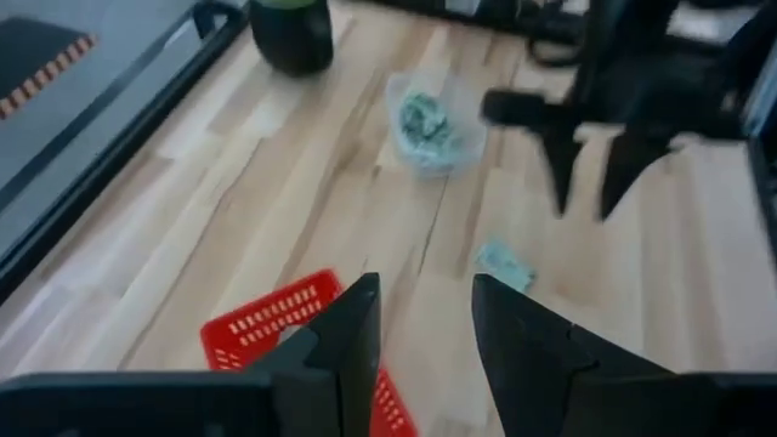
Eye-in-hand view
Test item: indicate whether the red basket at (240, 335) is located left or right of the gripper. left
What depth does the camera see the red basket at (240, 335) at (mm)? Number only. 330
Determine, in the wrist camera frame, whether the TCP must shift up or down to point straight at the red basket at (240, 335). down
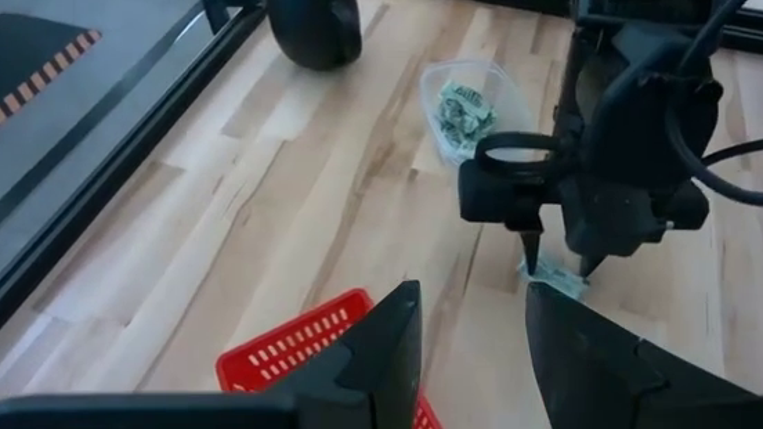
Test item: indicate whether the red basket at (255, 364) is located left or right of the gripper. left
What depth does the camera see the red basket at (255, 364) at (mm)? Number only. 323
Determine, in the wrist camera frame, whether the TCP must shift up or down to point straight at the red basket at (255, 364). down
